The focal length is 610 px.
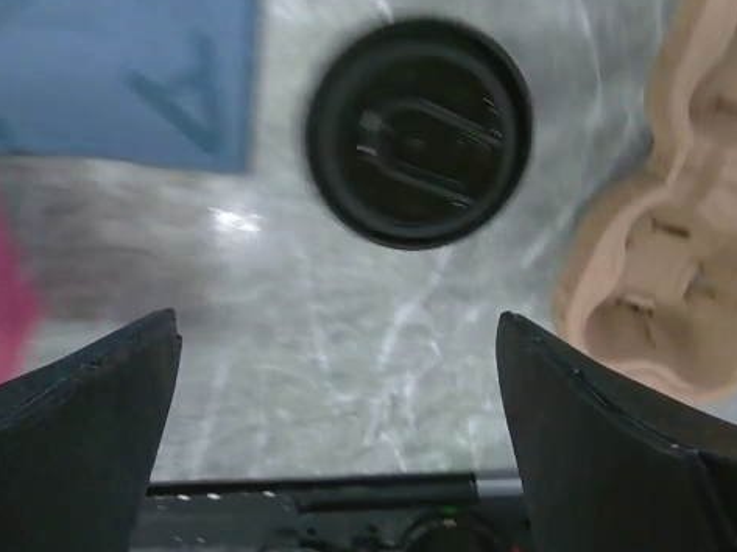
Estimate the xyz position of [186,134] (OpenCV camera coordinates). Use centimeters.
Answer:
(-9.6, -7.4, 31.8)

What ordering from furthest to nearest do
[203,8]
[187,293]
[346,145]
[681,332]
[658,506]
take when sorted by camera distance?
1. [187,293]
2. [681,332]
3. [203,8]
4. [346,145]
5. [658,506]

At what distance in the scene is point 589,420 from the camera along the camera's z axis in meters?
0.090

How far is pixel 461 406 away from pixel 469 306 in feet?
0.222

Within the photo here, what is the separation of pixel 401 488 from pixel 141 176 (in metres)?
0.254

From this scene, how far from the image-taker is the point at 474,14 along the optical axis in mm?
298

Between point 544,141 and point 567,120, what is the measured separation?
0.015 meters

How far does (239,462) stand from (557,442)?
33.3cm

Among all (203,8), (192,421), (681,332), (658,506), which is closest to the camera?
(658,506)

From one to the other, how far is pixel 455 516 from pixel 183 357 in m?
0.199

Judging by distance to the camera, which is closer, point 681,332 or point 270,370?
point 681,332

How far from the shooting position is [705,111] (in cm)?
28.3

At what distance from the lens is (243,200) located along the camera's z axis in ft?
1.099

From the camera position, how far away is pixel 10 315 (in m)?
0.335

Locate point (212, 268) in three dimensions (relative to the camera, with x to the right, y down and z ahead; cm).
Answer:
(-9.0, -0.4, 35.1)

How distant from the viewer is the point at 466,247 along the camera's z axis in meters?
0.344

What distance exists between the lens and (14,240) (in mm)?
346

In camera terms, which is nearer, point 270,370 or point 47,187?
point 47,187

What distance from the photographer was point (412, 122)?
8.59 inches

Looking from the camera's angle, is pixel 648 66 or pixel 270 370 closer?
pixel 648 66

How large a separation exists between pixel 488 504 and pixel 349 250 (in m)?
0.191

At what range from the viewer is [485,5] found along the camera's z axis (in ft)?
0.972

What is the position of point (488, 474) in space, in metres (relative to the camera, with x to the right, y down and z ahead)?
(0.077, 0.128, 0.402)
